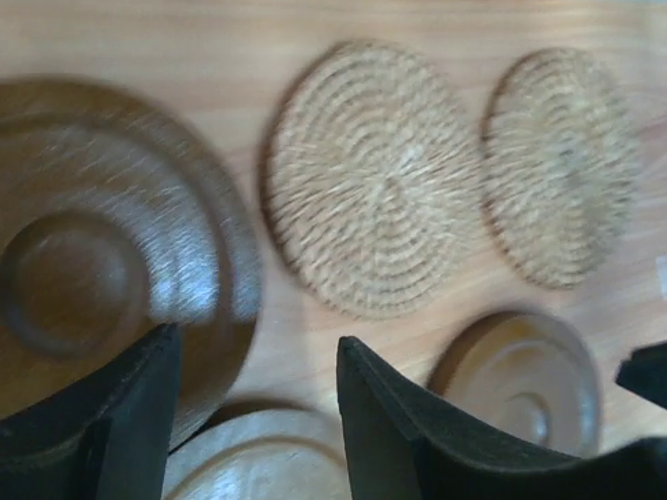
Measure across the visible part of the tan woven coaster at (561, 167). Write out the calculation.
True size ≈ 10.8 cm
Edge pixels: (561, 48), (561, 287)
Size in pixels = 287 − 48 = 239 px
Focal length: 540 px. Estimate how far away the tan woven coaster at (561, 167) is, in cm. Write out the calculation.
Depth = focal length × true size ÷ size in pixels = 540 × 10.8 ÷ 239 = 24.4 cm
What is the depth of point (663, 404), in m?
0.211
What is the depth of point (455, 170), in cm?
20.8
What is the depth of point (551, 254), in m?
0.240
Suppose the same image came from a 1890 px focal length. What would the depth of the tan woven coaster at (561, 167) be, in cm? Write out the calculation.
Depth = focal length × true size ÷ size in pixels = 1890 × 10.8 ÷ 239 = 85.4 cm
